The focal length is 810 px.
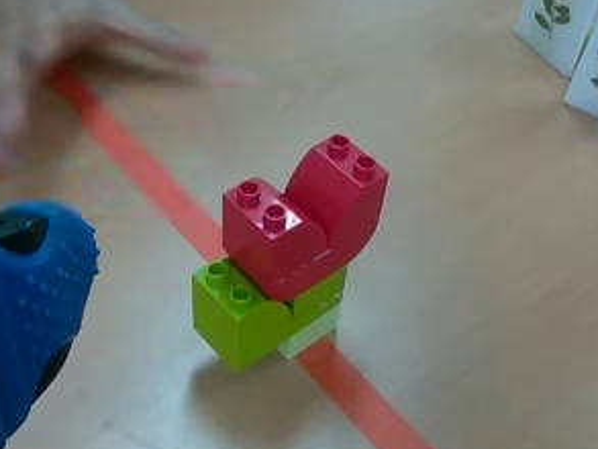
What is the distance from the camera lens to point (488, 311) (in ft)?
1.34

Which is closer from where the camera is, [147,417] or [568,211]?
[147,417]

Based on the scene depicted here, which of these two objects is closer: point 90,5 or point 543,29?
point 90,5

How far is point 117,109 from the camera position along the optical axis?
492 mm

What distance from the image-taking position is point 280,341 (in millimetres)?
363

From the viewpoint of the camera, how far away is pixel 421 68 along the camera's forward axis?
1.797 feet

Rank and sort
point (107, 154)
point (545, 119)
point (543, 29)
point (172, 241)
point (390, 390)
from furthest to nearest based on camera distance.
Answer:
point (543, 29) > point (545, 119) > point (107, 154) > point (172, 241) > point (390, 390)

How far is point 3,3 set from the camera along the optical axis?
1.562 ft

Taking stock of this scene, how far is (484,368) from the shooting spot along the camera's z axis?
38.6cm

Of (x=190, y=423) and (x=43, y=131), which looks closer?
(x=190, y=423)

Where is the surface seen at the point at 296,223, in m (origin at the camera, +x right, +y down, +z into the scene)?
(0.000, -0.001, 0.308)

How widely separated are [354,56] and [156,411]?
292mm

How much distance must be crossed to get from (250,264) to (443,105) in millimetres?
245

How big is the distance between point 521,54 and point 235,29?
207mm

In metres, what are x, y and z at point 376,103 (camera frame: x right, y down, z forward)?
(0.051, -0.079, 0.518)

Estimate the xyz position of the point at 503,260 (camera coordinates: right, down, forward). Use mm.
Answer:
(112, 19, 435)

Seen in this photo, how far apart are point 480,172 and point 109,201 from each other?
0.711ft

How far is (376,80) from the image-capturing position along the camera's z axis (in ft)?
1.75

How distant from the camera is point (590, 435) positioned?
14.36 inches

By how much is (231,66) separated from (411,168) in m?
0.14

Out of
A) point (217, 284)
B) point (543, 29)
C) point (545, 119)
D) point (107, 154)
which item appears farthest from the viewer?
point (543, 29)

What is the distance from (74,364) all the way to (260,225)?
12.5 cm

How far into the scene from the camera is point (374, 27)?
57.5 cm
